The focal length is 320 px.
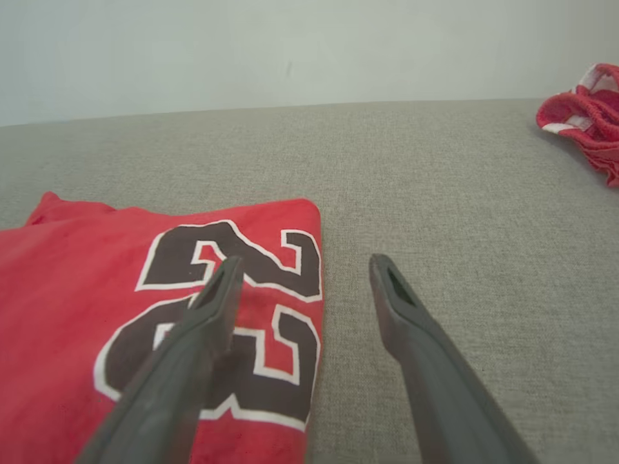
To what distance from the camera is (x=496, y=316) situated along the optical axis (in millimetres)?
148

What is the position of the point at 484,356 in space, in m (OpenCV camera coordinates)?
(0.078, 0.056, 0.135)

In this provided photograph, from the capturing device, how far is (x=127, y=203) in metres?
0.229

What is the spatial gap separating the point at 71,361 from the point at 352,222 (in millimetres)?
155

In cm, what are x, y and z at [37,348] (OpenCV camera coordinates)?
(-9.9, 4.2, 11.2)

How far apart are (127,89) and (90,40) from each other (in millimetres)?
82

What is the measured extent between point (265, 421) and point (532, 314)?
13.5cm

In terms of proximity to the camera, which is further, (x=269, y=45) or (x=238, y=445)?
(x=269, y=45)

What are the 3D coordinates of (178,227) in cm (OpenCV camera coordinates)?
(-6.3, -0.2, 15.5)

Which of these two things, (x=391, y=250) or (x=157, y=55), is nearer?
(x=391, y=250)

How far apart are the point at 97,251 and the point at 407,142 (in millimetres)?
241

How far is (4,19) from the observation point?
1.655 feet

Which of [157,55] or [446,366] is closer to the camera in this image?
[446,366]

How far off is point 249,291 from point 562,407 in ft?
0.442

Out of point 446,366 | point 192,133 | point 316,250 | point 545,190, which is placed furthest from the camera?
point 192,133

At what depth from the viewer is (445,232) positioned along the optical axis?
19.0cm

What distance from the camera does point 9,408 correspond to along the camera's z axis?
93 mm

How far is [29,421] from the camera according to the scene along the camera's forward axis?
0.295ft

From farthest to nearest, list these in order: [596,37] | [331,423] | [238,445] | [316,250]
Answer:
1. [596,37]
2. [316,250]
3. [331,423]
4. [238,445]

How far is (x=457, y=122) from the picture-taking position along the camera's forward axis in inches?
12.13

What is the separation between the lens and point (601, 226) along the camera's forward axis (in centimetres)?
18.6

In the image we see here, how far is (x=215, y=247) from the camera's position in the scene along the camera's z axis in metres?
0.142

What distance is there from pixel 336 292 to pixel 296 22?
46.5 cm
